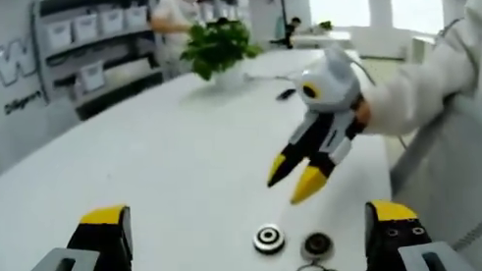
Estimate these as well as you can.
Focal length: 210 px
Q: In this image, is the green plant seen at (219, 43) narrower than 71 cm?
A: Yes.
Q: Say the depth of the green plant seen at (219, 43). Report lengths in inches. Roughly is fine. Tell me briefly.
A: Measured from the camera, the green plant seen at (219, 43) is 32 in away.
